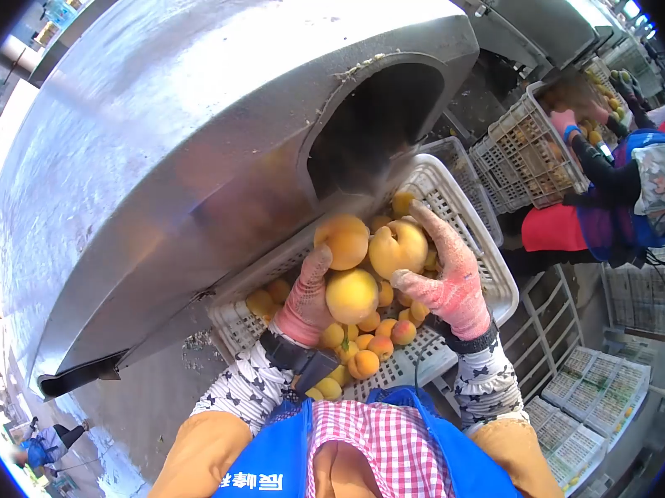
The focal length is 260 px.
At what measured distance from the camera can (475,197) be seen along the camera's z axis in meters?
1.077

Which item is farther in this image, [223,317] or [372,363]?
[372,363]

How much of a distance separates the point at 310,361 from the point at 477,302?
21.2cm

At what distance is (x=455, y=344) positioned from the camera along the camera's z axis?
276 mm

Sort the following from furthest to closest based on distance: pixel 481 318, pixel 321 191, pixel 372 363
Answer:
pixel 372 363 → pixel 321 191 → pixel 481 318

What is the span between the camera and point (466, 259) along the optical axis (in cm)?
24.1

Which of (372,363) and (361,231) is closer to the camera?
(361,231)

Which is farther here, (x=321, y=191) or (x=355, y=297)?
(x=321, y=191)

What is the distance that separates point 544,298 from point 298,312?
75.08 inches

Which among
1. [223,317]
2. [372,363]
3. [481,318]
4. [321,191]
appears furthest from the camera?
[372,363]

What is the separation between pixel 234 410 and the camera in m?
0.267

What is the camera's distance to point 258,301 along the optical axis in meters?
0.592

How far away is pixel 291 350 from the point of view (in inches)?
11.69

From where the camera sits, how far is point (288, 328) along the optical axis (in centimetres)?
29.5

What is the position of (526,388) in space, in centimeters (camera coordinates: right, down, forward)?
(135.4, 96.9, 118.7)

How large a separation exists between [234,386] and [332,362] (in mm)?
134

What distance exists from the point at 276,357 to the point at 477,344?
0.797 feet

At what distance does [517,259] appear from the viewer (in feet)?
5.299

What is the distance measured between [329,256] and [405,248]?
0.257 ft

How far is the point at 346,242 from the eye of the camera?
0.261 meters

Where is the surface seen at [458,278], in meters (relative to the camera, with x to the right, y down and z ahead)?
(0.131, 0.031, 0.242)

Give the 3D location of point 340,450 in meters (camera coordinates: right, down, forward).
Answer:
(0.007, 0.187, 0.182)

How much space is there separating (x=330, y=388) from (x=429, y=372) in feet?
0.746
